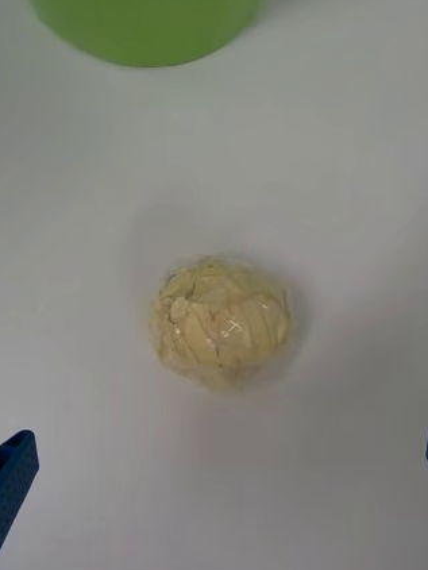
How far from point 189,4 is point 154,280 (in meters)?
0.142

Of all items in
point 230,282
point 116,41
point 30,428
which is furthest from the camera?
point 116,41

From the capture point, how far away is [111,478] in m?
0.262

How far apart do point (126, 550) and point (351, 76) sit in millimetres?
293

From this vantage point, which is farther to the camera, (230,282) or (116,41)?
(116,41)

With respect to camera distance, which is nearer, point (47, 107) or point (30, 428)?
point (30, 428)

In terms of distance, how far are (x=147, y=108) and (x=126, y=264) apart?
0.093 meters

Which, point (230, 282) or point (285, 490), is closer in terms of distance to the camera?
point (230, 282)

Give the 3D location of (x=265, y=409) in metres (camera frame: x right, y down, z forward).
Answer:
(0.027, 0.065, 0.274)

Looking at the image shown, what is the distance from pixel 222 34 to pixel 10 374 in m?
0.223

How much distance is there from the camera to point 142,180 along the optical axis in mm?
297

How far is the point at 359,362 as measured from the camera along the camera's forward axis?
0.283 meters

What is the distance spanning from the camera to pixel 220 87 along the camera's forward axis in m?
0.314

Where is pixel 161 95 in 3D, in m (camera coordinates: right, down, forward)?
(-0.030, -0.110, 0.310)

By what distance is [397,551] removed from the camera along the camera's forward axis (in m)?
0.263

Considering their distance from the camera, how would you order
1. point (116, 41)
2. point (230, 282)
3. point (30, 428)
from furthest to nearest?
1. point (116, 41)
2. point (30, 428)
3. point (230, 282)

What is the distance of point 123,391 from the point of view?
0.892 ft

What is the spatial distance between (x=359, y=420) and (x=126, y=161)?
19.0cm

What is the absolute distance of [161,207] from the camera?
0.967ft

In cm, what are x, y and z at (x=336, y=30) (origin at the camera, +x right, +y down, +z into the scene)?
(7.6, -15.9, 32.8)

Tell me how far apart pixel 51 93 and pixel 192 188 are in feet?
0.320

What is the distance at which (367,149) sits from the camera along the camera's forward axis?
12.26 inches

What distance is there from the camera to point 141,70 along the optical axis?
312mm
